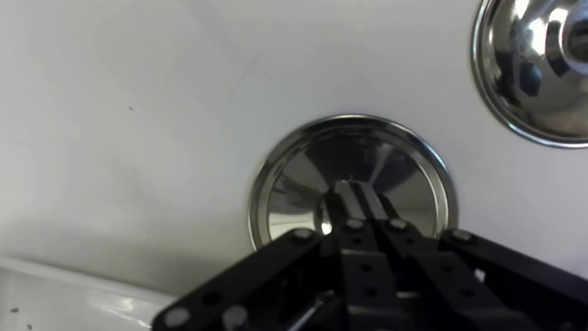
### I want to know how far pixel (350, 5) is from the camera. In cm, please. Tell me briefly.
Pixel (350, 5) sits about 16.8 centimetres away.

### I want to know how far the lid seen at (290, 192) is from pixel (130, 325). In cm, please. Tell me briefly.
About 11.4 centimetres.

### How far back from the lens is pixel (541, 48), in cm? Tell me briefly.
Estimated at 16.3 centimetres.

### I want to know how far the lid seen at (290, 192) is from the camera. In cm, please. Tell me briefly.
I'd say 18.6 centimetres.

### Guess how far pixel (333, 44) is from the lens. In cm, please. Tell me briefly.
It's about 17.1 centimetres away.

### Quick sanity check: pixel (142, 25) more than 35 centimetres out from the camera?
No.

